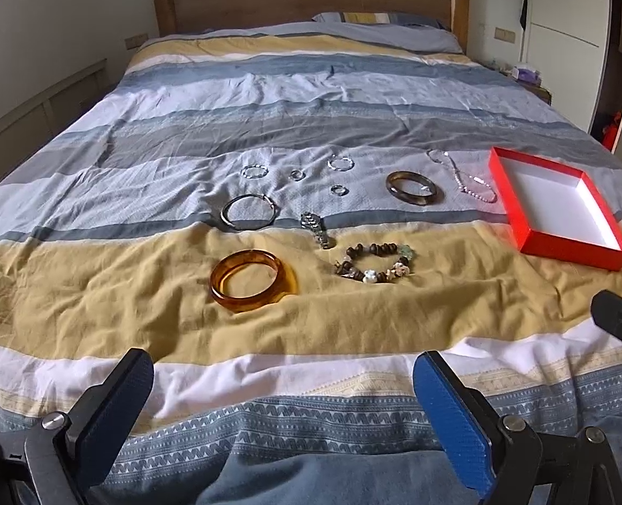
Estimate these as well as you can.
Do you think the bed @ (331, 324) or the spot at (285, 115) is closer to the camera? It's the bed @ (331, 324).
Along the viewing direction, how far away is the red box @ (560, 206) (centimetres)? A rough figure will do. It's roughly 42 centimetres from the lens.
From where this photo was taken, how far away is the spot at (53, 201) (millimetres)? Depth: 423 millimetres.
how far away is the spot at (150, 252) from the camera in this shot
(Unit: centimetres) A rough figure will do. It's about 35 centimetres away.
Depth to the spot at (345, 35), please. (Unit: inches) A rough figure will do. 53 inches from the camera.
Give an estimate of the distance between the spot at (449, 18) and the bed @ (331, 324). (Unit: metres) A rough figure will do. It's about 2.07 metres.
